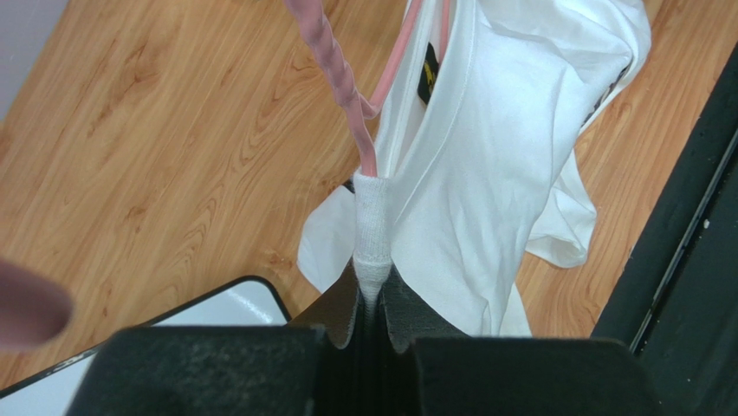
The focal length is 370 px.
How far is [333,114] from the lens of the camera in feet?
1.274

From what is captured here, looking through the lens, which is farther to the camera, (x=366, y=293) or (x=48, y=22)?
(x=48, y=22)

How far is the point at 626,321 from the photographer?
32.1cm

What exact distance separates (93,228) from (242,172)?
0.641ft

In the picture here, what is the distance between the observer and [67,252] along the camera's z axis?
0.429m

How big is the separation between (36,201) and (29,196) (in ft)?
0.046

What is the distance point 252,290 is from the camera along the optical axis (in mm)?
345

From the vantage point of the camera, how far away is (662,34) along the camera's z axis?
340 mm

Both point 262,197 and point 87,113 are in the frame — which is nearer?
point 262,197

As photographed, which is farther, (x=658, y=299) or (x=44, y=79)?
(x=44, y=79)

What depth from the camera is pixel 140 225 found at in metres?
0.415

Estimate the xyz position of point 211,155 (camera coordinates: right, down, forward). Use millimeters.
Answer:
(-180, -61, 409)

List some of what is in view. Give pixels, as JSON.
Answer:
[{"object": "hanger", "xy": [334, 74]}]

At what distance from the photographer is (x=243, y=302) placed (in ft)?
1.111

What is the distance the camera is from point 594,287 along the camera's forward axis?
32.5 cm

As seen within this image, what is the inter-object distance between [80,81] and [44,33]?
8.7 cm

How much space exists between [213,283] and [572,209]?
354 millimetres

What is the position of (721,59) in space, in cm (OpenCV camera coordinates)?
(30.7, -13.5, 32.9)
